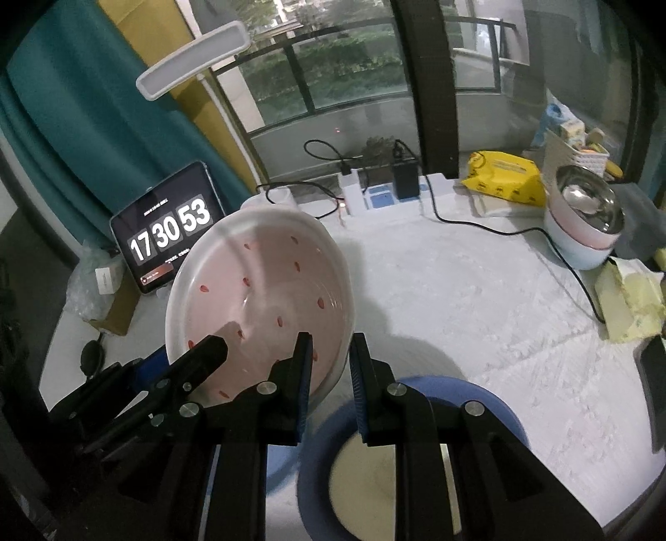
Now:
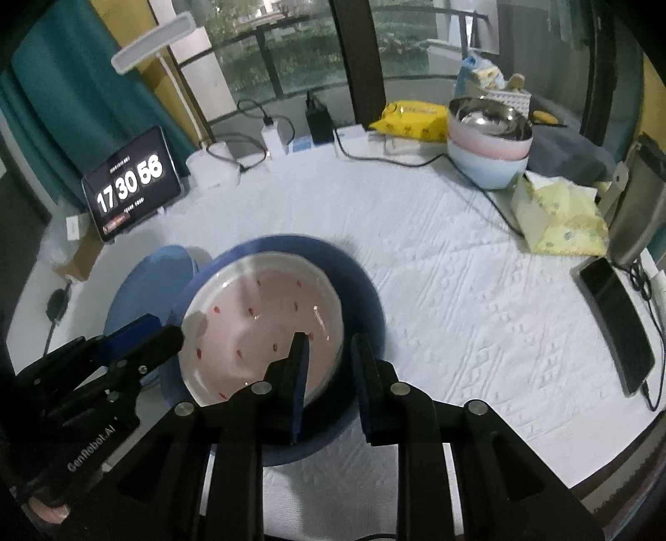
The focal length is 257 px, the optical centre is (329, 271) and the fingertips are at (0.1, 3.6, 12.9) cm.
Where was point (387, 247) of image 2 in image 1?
[496, 343]
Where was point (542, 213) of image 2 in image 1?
[627, 310]
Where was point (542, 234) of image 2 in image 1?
[623, 329]
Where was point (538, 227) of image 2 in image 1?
[621, 322]
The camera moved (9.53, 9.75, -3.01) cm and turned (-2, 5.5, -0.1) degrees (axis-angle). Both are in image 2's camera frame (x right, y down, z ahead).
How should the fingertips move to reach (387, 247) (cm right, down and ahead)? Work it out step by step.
In image 1: (496, 343)
Lens distortion: too large to triangulate
Estimated depth ≈ 27.4 cm
Right of the camera = (x - centre x) × depth / focal length = (387 - 329) × 27.4 / 257 = 6.2 cm
Down from the camera = (y - centre y) × depth / focal length = (247 - 271) × 27.4 / 257 = -2.6 cm
Offset = (right, down, depth) - fingertips = (6.2, -2.6, 27.4) - (0.1, 3.6, 12.9) = (6.1, -6.2, 14.5) cm
Between the fingers? no
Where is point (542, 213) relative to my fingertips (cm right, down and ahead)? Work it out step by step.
In image 1: (627, 310)
Lens distortion: too large to triangulate
Estimated depth ≈ 18.6 cm
Right of the camera ≈ 21.3 cm
Down from the camera ≈ -5.8 cm
Offset = (right, down, depth) - fingertips = (21.3, -5.8, 18.6) - (0.1, 3.6, 12.9) = (21.2, -9.4, 5.7) cm
Between the fingers? no
